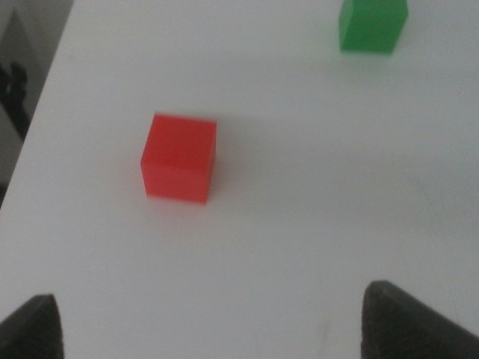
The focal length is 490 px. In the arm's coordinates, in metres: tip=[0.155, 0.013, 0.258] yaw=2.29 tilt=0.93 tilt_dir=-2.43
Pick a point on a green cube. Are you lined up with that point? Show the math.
Green cube: at (371, 25)
Where the gripper would land if lowered straight down: below the image
Error right in the image ~ 0.155 m
Error up in the image ~ 0.326 m
Image right, in the arm's axes = (cos(yaw), sin(yaw)) = (cos(2.29), sin(2.29)) = (-0.659, 0.752)
Image up, in the arm's axes = (-sin(yaw), cos(yaw)) = (-0.752, -0.659)
Move = error right * image right + error up * image up = 0.155 * (-0.659, 0.752) + 0.326 * (-0.752, -0.659) = (-0.347, -0.098) m
Target = tip + move = (0.155, 0.013) + (-0.347, -0.098) = (-0.192, -0.085) m
Distance to move = sqrt((-0.347)**2 + (-0.098)**2) = 0.361 m
Lined up (within 0.02 m)? 0.361 >= 0.02, so no
